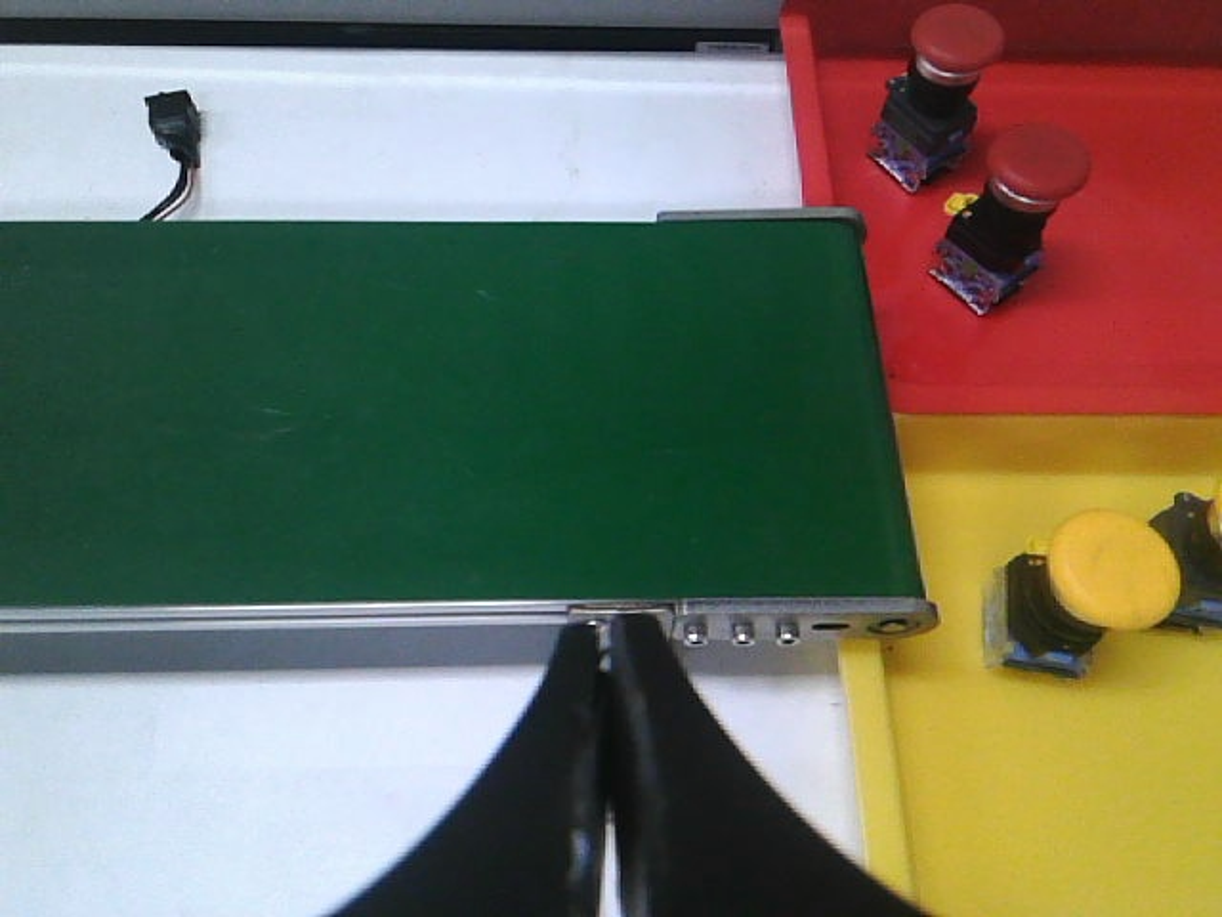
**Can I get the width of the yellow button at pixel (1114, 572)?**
0.037 m, roughly.

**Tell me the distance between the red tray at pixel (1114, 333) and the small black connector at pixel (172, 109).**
Estimated: 0.444 m.

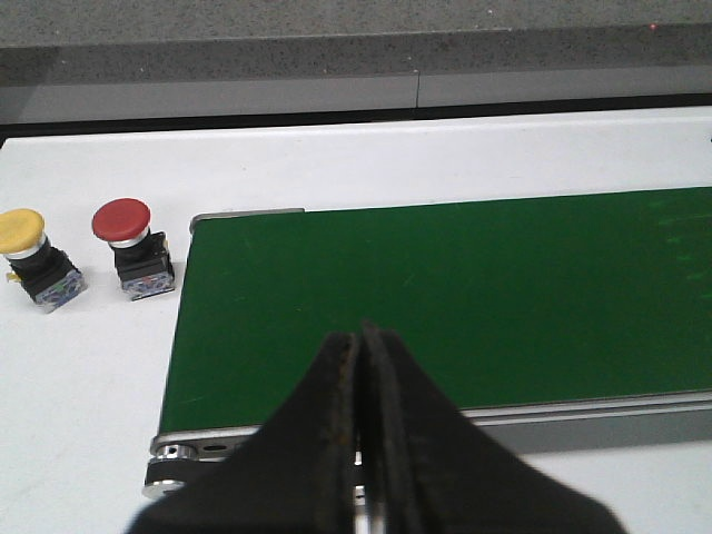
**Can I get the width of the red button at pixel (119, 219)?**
0.038 m, roughly.

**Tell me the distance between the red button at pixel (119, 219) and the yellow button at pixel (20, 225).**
Estimated: 0.065 m.

